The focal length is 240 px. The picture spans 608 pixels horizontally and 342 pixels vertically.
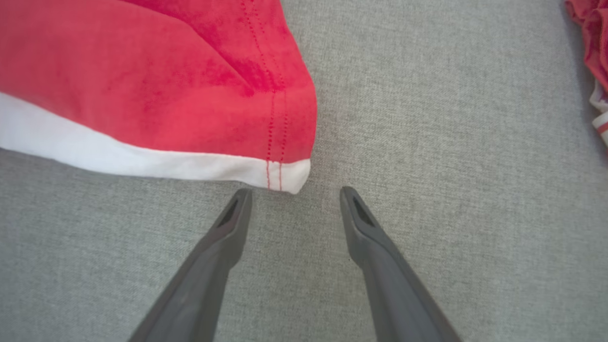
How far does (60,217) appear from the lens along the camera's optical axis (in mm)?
112

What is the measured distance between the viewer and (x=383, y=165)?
12.1 cm

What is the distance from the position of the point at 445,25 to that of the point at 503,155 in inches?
3.20

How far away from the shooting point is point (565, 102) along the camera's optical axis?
0.438 feet

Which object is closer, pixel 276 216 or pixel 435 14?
pixel 276 216

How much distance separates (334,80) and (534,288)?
147 millimetres

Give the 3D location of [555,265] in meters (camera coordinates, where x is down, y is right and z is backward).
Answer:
(0.048, 0.130, -0.113)

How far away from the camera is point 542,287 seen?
11.1 cm

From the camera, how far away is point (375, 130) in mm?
124

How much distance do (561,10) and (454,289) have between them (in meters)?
0.196

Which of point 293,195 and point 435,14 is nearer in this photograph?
point 293,195

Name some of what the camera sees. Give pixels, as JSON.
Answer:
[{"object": "shorts", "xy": [162, 92]}]

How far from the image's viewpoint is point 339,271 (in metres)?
0.110

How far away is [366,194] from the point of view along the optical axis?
0.118 metres

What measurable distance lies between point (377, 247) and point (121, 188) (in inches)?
4.78

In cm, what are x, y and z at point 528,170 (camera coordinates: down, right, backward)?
(-0.1, 12.0, -12.3)

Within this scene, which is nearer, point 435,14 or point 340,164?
point 340,164

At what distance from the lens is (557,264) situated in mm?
114
